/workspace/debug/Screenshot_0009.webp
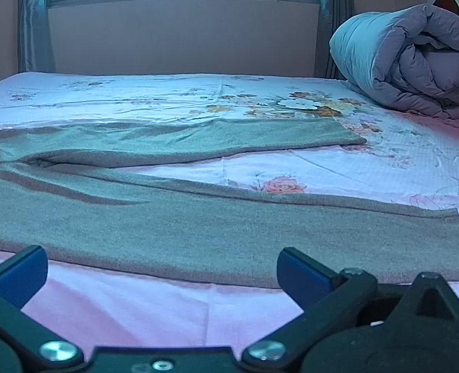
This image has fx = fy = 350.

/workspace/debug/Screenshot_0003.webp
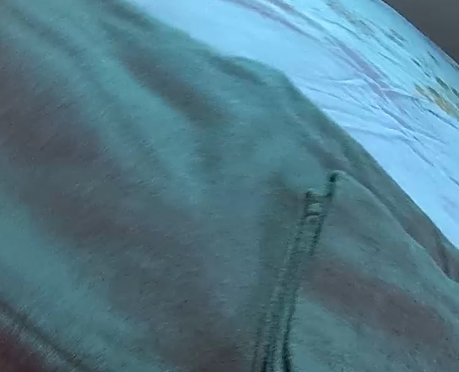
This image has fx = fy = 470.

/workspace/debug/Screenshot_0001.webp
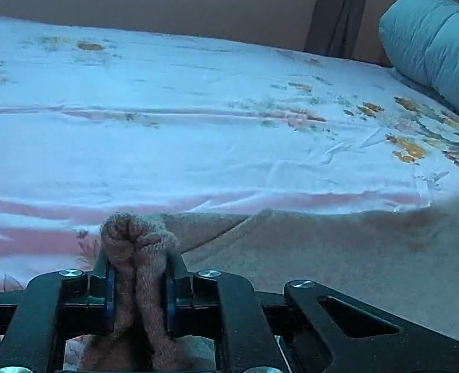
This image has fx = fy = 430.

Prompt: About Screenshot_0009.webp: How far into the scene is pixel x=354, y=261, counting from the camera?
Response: Pixel x=354, y=261 has a depth from the camera of 33.9 cm.

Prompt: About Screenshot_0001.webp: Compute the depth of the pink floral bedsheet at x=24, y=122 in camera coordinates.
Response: Seen from the camera, the pink floral bedsheet at x=24, y=122 lies at a depth of 42.5 cm.

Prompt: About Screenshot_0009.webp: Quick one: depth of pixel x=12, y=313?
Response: From the lens, pixel x=12, y=313 is about 6.4 cm away.

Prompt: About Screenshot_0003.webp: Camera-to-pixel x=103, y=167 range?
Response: Pixel x=103, y=167 appears at a camera distance of 16.8 cm.

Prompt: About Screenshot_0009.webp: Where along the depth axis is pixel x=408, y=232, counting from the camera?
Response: Pixel x=408, y=232 has a depth from the camera of 38.4 cm.

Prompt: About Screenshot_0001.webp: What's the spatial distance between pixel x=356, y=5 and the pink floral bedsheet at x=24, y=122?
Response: Pixel x=356, y=5 and the pink floral bedsheet at x=24, y=122 sit about 164.6 cm from each other.

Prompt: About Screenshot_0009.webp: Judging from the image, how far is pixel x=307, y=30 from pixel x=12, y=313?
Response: The vector from pixel x=307, y=30 to pixel x=12, y=313 has a length of 202.8 cm.

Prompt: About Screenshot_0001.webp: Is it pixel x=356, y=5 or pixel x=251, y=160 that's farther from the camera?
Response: Of pixel x=356, y=5 and pixel x=251, y=160, the one with the larger depth is pixel x=356, y=5.

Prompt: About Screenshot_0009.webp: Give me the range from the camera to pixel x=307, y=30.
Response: Along the camera's viewing axis, pixel x=307, y=30 is 181.8 cm out.

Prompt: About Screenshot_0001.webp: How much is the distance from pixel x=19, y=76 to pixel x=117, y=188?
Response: The actual distance between pixel x=19, y=76 and pixel x=117, y=188 is close to 32.3 cm.

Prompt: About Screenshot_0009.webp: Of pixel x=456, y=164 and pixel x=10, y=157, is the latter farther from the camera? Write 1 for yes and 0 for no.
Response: 0

